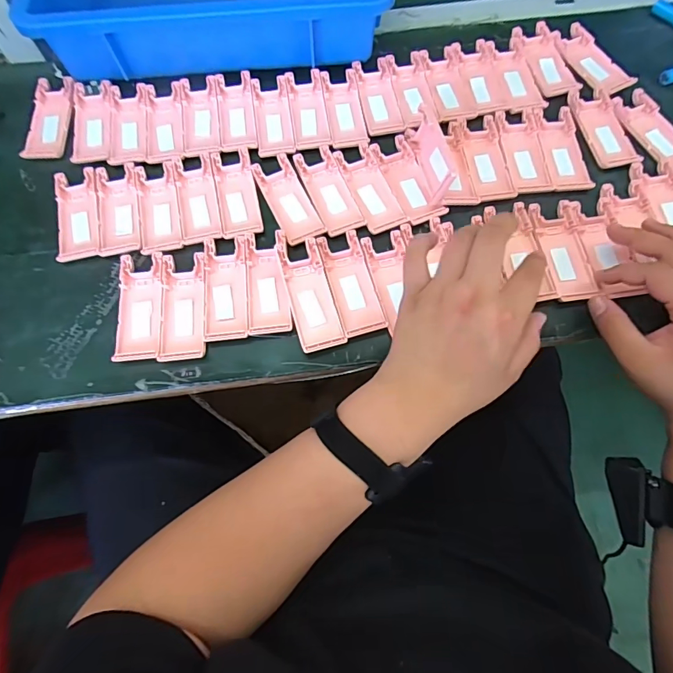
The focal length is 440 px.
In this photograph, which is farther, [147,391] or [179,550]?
[147,391]

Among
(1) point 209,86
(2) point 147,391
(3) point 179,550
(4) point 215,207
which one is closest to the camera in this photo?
(3) point 179,550

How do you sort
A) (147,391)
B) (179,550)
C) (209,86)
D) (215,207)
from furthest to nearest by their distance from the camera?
(209,86)
(215,207)
(147,391)
(179,550)

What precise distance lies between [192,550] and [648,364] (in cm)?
37.8

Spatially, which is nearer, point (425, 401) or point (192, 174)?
point (425, 401)

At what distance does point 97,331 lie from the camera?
40.3 cm

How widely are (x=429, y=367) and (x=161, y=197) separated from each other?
0.323 metres

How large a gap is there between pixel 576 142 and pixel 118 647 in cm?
58.5

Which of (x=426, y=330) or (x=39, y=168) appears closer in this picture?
(x=426, y=330)

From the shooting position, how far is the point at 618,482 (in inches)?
15.56

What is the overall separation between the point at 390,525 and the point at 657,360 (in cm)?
28.6

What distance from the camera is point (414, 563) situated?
1.289 feet

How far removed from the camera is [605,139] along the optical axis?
0.464 m

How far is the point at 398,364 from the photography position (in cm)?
33.3

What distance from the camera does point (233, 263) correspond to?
0.421 metres

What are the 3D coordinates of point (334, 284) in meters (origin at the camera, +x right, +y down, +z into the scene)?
(-0.002, -0.048, 0.411)

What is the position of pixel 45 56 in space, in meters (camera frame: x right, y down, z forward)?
(-0.328, -0.315, 0.498)

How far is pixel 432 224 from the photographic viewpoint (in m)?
0.430

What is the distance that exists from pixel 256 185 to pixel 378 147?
0.133 metres

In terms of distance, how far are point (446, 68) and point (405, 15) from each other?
0.106m

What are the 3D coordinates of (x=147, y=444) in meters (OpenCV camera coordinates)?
(-0.226, 0.130, 0.530)

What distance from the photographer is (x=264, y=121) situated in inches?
18.98

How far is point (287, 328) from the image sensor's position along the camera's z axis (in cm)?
39.6
